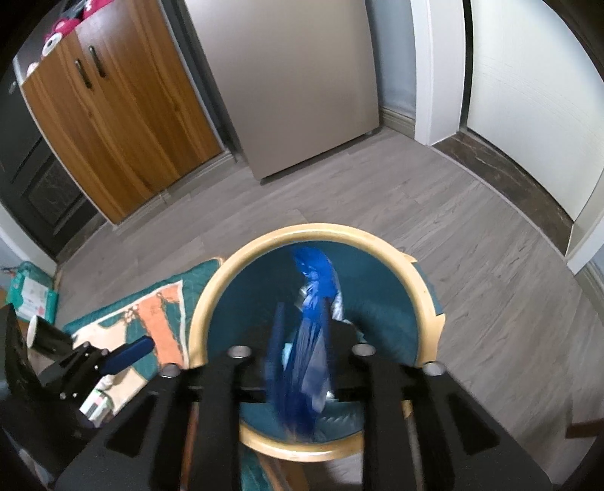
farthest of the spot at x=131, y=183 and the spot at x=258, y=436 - The spot at x=131, y=183.
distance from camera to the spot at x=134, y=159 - 66 cm.
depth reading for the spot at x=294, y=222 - 66 cm.
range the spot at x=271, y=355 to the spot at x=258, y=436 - 15 cm.
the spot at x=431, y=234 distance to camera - 54 cm.
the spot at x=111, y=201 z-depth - 70 cm.
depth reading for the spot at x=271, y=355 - 8 cm.
